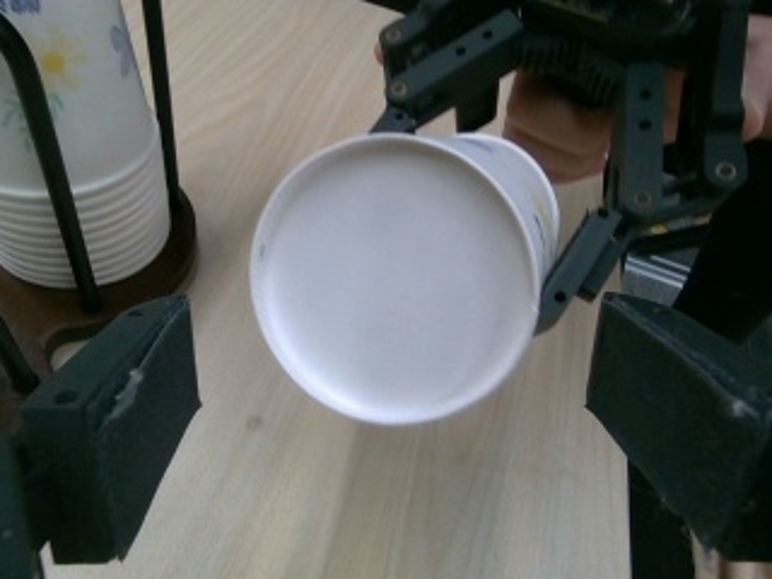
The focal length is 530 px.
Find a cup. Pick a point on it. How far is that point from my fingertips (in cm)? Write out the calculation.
Where the fingertips would meet: at (387, 324), depth ~ 11.4 cm
Cup: at (404, 249), depth ~ 9.3 cm
Ahead = object depth - fingertip depth = 9.3 - 11.4 = -2.1 cm
Right of the fingertips ~ 0.1 cm
Down from the fingertips ~ -1.5 cm
Total distance = sqrt(ahead**2 + right**2 + down**2) = sqrt((-2.1)**2 + 0.1**2 + (-1.5)**2) = 2.6 cm
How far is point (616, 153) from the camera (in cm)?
15.1
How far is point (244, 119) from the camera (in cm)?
32.4
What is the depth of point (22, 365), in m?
0.176
